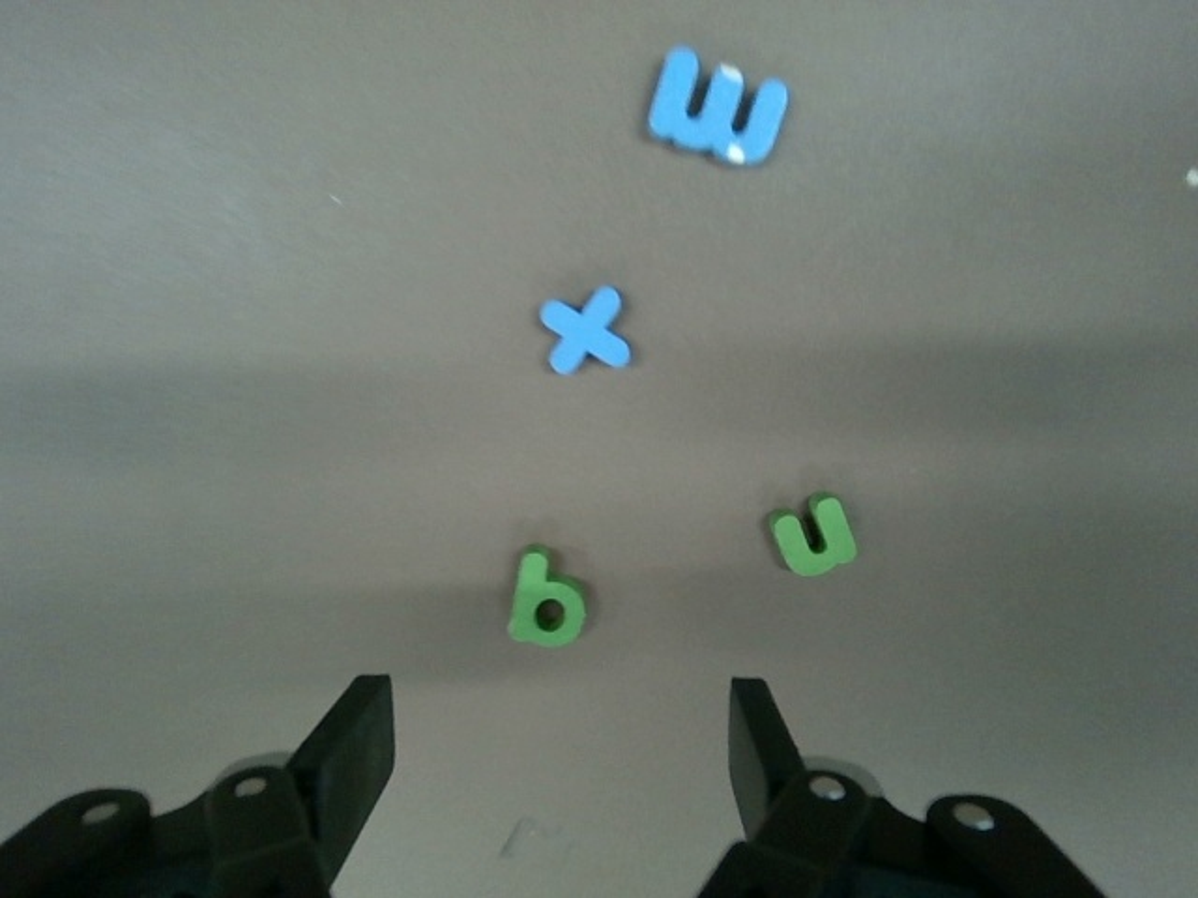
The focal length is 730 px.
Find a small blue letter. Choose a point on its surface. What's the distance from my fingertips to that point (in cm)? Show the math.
Where the fingertips would meet: at (559, 731), depth ≈ 16.4 cm
Small blue letter: at (704, 131), depth ≈ 20.7 cm
Forward = object depth - fingertip depth = 20.7 - 16.4 = 4.3 cm
Right of the fingertips ≈ 3.9 cm
Down from the fingertips ≈ -15.6 cm
Straight-line distance = sqrt(forward^2 + right^2 + down^2) = sqrt(4.3^2 + 3.9^2 + (-15.6)^2) = 16.6 cm
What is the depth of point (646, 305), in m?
0.226
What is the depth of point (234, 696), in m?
0.254
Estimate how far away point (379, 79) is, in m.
0.209
